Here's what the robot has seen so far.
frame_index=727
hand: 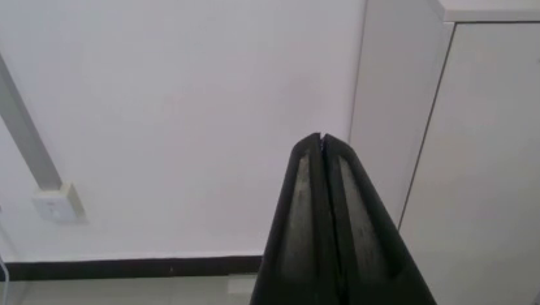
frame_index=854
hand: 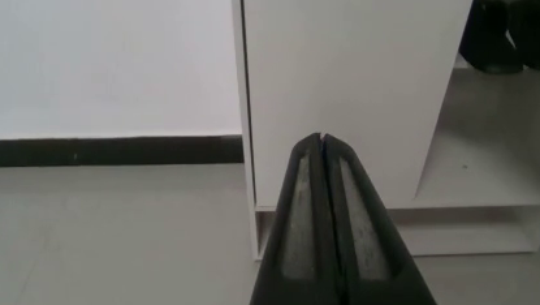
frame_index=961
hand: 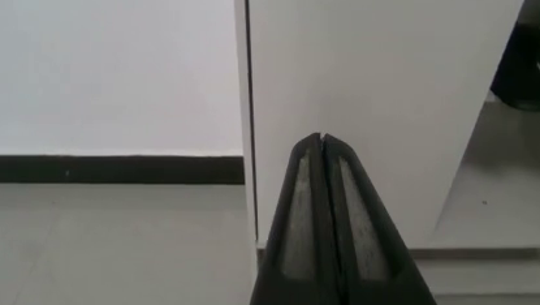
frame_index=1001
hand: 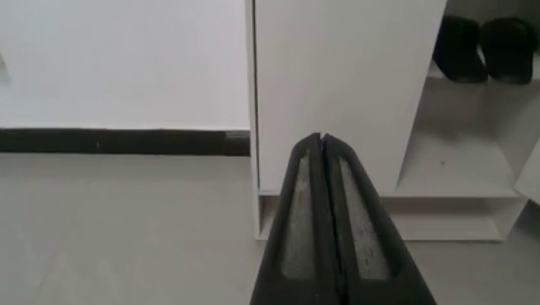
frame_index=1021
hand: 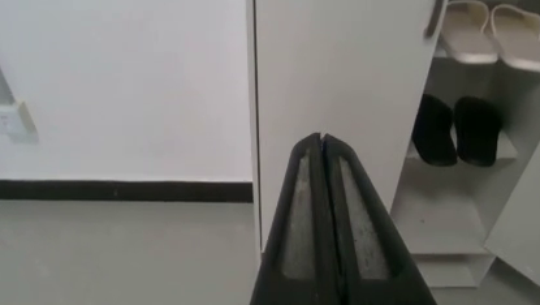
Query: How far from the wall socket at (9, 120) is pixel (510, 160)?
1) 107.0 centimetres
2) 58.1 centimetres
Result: 1
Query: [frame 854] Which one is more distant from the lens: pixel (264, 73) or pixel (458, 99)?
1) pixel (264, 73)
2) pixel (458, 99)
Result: 2
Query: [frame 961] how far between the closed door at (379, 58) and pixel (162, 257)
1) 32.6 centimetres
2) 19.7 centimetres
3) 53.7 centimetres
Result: 3
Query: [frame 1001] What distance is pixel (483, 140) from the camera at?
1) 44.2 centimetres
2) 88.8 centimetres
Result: 2
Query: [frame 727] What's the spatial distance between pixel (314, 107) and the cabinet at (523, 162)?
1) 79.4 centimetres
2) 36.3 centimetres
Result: 2
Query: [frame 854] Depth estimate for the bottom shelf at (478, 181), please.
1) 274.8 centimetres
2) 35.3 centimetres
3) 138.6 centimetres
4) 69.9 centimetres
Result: 4
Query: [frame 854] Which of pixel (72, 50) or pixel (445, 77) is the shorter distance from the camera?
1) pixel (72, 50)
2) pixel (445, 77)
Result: 2
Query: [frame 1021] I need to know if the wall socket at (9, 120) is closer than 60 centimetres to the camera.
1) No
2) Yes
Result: 1
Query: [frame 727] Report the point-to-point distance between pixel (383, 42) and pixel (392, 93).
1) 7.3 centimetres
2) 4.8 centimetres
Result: 1
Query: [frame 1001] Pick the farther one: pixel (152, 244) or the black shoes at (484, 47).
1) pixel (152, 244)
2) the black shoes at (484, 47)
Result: 1
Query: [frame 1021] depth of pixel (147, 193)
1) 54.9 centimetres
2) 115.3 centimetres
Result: 2
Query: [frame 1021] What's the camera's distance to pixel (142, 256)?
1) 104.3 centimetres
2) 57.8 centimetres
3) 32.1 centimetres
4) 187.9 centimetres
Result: 1
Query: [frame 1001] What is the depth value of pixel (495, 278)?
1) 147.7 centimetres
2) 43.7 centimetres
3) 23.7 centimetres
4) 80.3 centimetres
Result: 4
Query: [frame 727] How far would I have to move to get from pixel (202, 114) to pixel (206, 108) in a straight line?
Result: 1.2 centimetres.
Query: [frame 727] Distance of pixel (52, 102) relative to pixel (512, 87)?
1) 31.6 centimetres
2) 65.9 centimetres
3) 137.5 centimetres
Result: 2
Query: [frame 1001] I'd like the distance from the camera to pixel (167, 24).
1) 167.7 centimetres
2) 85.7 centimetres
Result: 2
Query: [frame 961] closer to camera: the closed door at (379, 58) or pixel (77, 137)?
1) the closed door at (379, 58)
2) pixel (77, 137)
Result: 1
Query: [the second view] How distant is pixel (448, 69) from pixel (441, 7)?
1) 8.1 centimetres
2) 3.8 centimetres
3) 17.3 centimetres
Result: 1
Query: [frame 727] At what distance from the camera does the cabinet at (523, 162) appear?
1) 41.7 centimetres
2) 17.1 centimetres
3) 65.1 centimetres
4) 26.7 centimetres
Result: 1
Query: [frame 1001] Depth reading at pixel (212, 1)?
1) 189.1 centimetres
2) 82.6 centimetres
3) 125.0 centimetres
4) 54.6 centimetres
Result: 2
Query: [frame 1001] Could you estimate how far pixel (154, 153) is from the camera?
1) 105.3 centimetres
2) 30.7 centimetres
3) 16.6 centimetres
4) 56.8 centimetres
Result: 1
